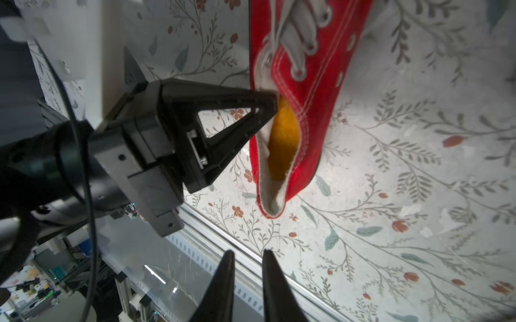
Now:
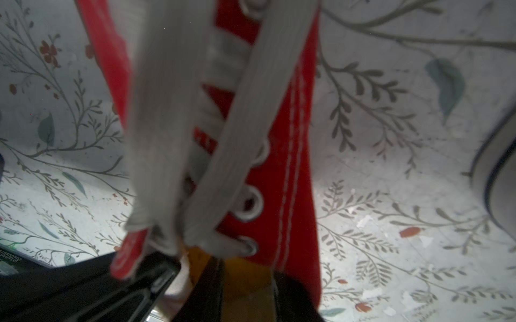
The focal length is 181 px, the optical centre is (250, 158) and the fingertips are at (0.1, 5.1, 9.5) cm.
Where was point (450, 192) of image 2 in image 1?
[494, 99]
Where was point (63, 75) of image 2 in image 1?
[205, 16]
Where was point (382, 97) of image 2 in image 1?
[436, 14]
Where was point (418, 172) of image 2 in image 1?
[464, 80]
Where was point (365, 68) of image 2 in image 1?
out of view
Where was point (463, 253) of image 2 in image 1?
[505, 164]
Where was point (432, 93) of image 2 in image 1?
[480, 7]
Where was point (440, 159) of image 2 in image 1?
[485, 67]
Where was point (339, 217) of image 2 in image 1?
[388, 126]
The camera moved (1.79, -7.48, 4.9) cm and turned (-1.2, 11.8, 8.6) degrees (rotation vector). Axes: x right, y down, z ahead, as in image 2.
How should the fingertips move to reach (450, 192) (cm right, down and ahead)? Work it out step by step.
Same point in image 1: (494, 99)
Lens distortion: small
Corrected for the turn = (494, 99) rotated by (1.2, -11.8, -8.6) degrees = (404, 81)
Disparity in y = 81 − 192 = -111 px
Pixels from centre = 81 − 158 = -77 px
Depth = (focal length × move down − pixels from centre × move ahead) / disparity = (181 × (-7.48) − (-77) × 4.9) / (-111) = (-1353.88 − (-377.3)) / (-111) = -976.58 / (-111) = 8.8 cm
Right of the camera = (x − centre x) × depth / focal length = (450 − 250) × 8.8 / 181 = 9.7 cm
Down from the camera = (y − centre y) × depth / focal length = (192 − 158) × 8.8 / 181 = 1.7 cm
Offset = (right, down, depth) − fingertips = (9.7, 1.7, 8.8) − (0.1, 5.1, 9.5) = (9.6, -3.4, -0.7) cm
Is that point where the fingertips would close? no
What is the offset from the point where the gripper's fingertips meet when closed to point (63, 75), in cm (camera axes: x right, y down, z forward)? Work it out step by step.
Same point in image 1: (205, 16)
Lens distortion: small
Corrected for the turn = (205, 16) rotated by (1.2, -11.8, -8.6) degrees = (137, 8)
Disparity in x = 137 − 63 = 74 px
Pixels from centre = 137 − 250 = -113 px
Depth = (focal length × move right − pixels from centre × move ahead) / disparity = (181 × 1.79 − (-113) × 4.9) / 74 = (323.99 − (-553.7)) / 74 = 877.69 / 74 = 11.9 cm
Right of the camera ≈ -12.3 cm
Down from the camera ≈ -5.1 cm
Offset = (right, down, depth) − fingertips = (-12.3, -5.1, 11.9) − (0.1, 5.1, 9.5) = (-12.4, -10.2, 2.4) cm
Is that point where the fingertips would close? no
